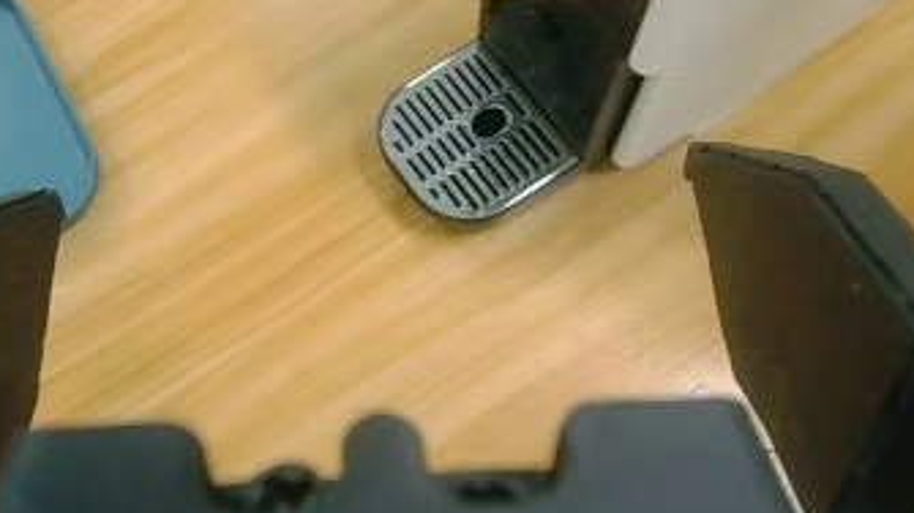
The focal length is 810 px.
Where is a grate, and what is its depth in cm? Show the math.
Position in the image: (465, 140)
Endpoints: (424, 71), (515, 207)
Apparent span = sqrt((515 - 424)**2 + (207 - 71)**2) = 164 px
Real span ~ 8.4 cm
Distance from the camera = focal length * real span / apparent span = 810 * 8.4 / 164 = 41.5 cm
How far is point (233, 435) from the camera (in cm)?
37.9
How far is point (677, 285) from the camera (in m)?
0.39
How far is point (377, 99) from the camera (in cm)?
43.3
